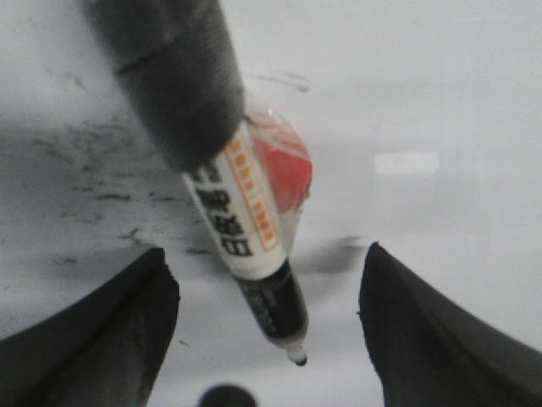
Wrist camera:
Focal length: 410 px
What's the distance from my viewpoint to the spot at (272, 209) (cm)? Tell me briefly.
The depth of the spot at (272, 209) is 9.1 cm.
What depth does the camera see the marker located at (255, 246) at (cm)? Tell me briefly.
The camera sees the marker located at (255, 246) at a depth of 9.0 cm.
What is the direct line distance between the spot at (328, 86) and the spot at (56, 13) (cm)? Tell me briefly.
Straight-line distance, the spot at (328, 86) to the spot at (56, 13): 5.8 cm.
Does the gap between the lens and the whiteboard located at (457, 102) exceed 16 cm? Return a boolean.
False
